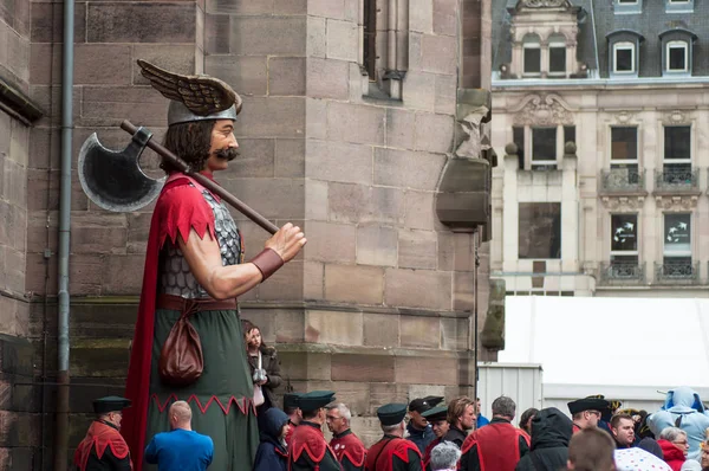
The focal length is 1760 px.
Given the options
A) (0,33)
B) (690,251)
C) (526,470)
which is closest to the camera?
(526,470)

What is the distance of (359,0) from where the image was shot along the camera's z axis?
14961 mm

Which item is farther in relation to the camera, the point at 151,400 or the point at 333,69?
the point at 333,69

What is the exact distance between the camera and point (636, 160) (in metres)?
57.8

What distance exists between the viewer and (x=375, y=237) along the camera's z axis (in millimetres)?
14758

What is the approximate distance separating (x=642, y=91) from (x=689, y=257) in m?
5.68

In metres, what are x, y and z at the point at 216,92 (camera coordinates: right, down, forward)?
(-0.64, -0.67, 8.22)

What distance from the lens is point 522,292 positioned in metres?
57.0

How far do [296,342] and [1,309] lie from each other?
7.79 ft

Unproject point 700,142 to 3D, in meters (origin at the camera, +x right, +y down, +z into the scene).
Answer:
(11.28, -3.03, 57.28)

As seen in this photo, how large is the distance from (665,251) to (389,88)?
44082mm

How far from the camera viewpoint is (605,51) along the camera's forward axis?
192 ft

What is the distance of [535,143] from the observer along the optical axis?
57.8m

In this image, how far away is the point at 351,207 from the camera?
48.0 ft

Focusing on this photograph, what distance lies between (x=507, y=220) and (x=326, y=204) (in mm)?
43648

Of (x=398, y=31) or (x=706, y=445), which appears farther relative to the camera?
(x=398, y=31)

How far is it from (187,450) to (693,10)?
52.9m

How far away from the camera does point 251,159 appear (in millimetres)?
14383

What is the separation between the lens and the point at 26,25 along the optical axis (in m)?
14.2

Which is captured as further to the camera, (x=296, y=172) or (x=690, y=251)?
(x=690, y=251)

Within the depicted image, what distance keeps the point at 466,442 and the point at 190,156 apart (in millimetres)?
4610

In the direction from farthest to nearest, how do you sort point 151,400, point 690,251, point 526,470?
point 690,251
point 526,470
point 151,400

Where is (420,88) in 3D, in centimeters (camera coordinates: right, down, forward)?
(57, -128, 1525)
